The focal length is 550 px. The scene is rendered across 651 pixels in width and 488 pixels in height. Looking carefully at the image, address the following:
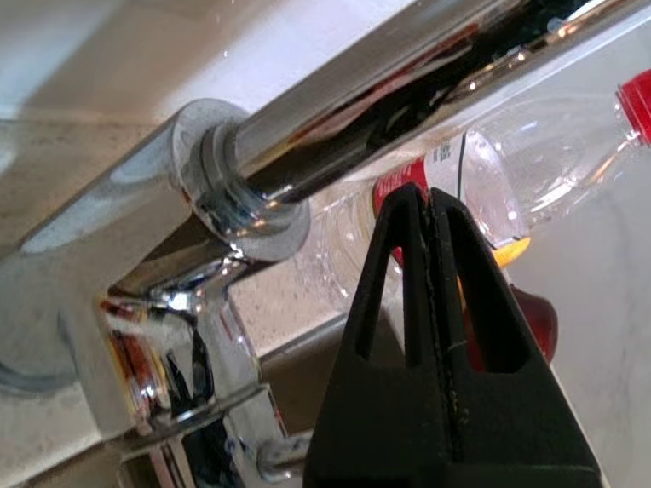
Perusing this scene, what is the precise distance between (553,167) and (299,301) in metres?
0.154

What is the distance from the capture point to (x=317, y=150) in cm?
12.2

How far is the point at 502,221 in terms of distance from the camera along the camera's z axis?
264 mm

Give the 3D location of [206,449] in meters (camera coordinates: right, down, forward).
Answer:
(-0.030, 0.053, 0.146)

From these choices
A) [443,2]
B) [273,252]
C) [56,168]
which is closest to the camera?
[443,2]

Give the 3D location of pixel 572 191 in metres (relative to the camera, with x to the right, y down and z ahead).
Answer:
(0.121, -0.026, 0.258)

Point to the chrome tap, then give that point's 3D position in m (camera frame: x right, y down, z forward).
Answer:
[233,192], at (-0.021, -0.012, 0.130)

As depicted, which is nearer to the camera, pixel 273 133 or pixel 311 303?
pixel 273 133

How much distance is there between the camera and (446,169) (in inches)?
10.47

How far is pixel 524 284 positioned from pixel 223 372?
1.234 feet

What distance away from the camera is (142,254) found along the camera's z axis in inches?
5.62

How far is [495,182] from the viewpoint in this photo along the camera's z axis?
0.262 meters

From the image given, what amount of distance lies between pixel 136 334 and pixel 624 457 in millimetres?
456

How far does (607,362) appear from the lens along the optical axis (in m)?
0.445

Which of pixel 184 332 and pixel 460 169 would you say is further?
pixel 460 169

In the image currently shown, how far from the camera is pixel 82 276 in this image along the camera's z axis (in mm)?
154

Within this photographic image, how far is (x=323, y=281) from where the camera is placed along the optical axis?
319 mm

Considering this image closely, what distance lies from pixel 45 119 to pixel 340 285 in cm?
17.6
